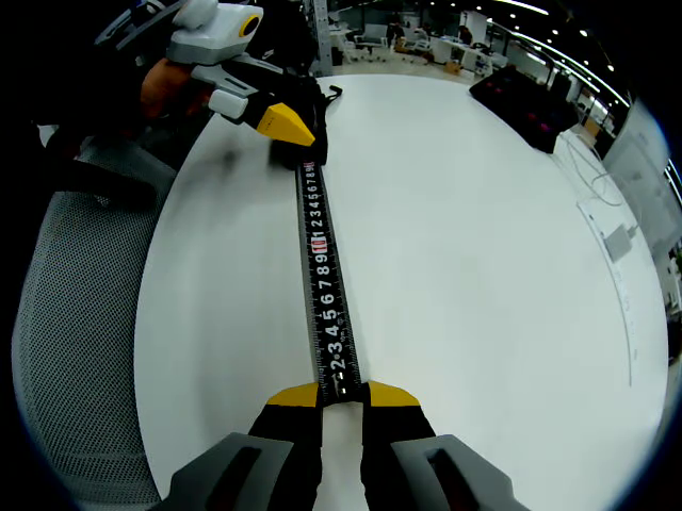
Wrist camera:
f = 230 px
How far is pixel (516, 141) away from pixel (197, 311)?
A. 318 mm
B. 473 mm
B
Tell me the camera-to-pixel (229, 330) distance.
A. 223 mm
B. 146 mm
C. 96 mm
B
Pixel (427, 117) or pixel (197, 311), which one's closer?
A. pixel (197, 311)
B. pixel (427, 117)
A
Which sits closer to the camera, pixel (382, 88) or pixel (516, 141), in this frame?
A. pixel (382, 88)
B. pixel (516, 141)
B
